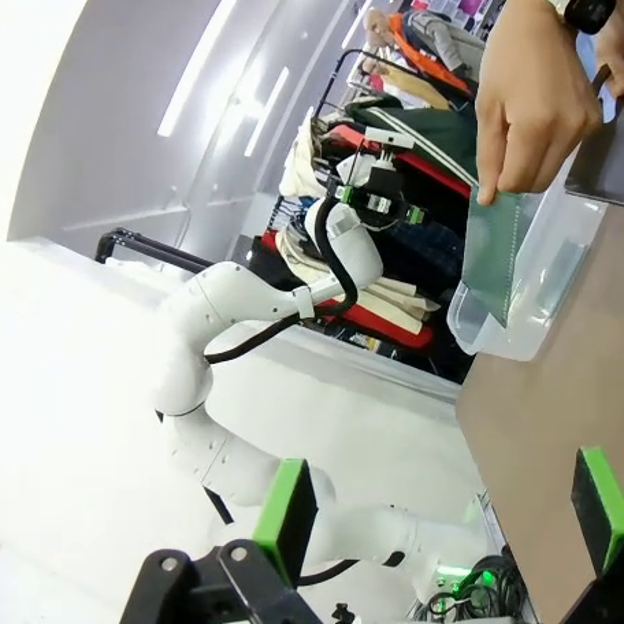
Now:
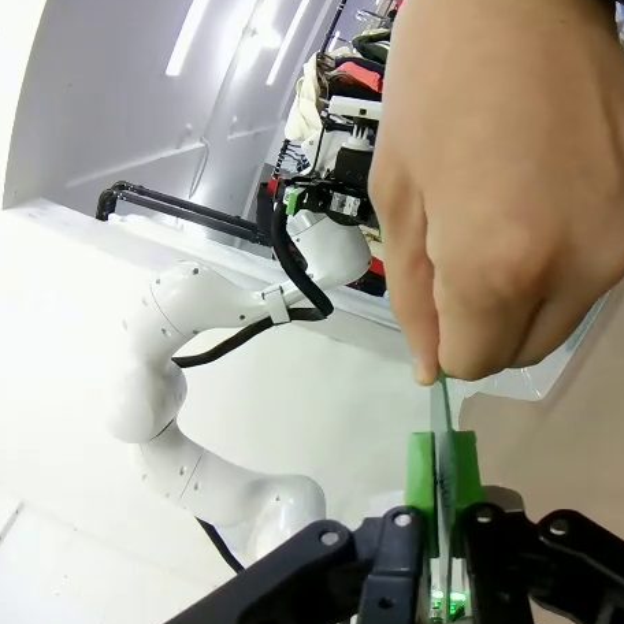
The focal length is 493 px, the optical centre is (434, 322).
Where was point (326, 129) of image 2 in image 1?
[359, 153]
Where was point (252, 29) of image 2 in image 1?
[236, 98]
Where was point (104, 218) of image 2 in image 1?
[102, 261]
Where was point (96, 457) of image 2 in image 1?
[80, 497]
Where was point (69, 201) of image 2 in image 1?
[67, 243]
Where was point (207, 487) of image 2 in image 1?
[233, 462]
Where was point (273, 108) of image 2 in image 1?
[249, 180]
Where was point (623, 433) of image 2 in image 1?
[599, 353]
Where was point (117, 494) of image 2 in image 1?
[98, 537]
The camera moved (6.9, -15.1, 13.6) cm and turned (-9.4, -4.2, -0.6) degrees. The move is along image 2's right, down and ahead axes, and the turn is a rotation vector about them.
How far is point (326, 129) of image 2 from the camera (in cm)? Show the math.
Same point in image 1: (359, 153)
Lens distortion: too large to triangulate
Depth by eye ≈ 54.8 cm
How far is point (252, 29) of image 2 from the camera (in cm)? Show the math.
Same point in image 1: (236, 98)
Lens distortion: too large to triangulate
Depth by eye ≈ 343.5 cm
